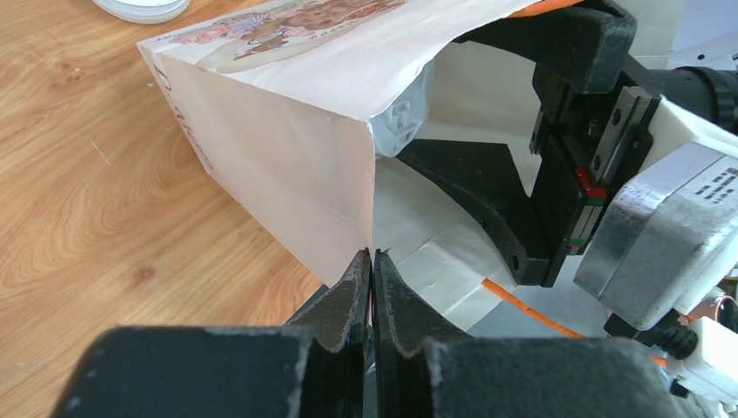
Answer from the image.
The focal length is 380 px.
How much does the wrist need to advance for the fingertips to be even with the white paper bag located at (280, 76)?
4.9 centimetres.
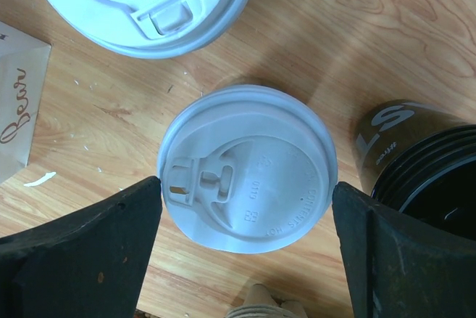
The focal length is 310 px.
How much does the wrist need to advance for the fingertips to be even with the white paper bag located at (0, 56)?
6.9 centimetres.
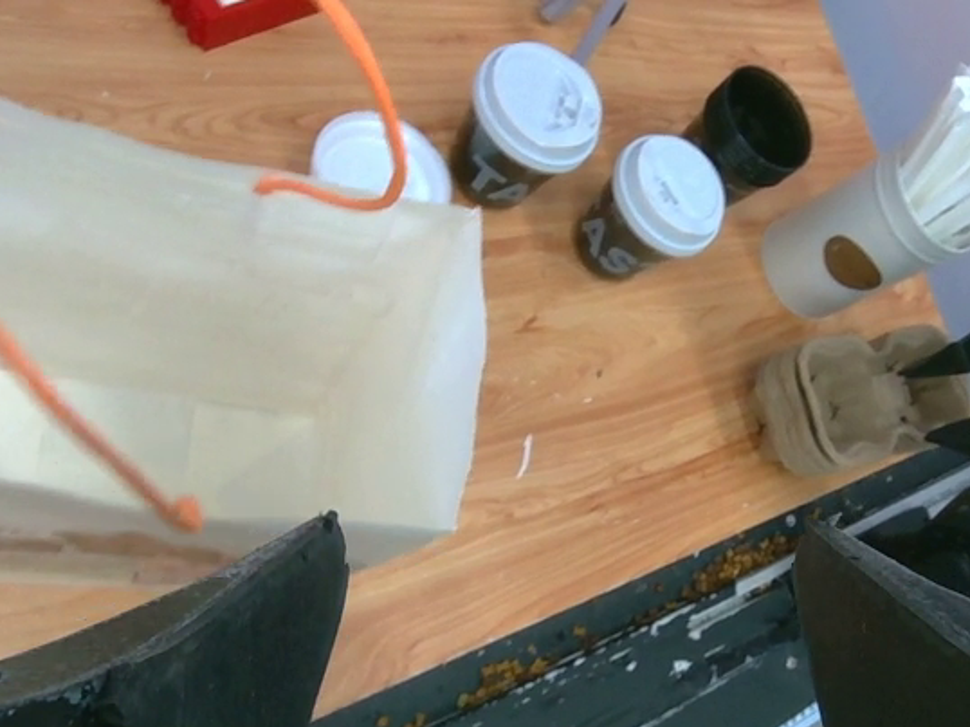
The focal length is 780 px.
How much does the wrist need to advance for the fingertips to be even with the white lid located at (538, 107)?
40.3 centimetres.
